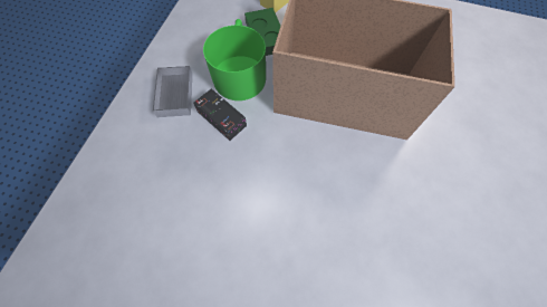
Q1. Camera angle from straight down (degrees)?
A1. 23

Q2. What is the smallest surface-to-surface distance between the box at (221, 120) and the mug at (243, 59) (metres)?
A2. 0.011

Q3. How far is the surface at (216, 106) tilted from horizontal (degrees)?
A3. 0

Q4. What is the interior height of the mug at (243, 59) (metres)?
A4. 0.068

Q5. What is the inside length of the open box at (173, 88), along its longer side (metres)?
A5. 0.079

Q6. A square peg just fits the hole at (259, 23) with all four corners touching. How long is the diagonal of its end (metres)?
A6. 0.027

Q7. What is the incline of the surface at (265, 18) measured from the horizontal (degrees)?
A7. 7

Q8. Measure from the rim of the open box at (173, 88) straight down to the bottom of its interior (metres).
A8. 0.018

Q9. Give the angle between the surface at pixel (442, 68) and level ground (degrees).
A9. 90

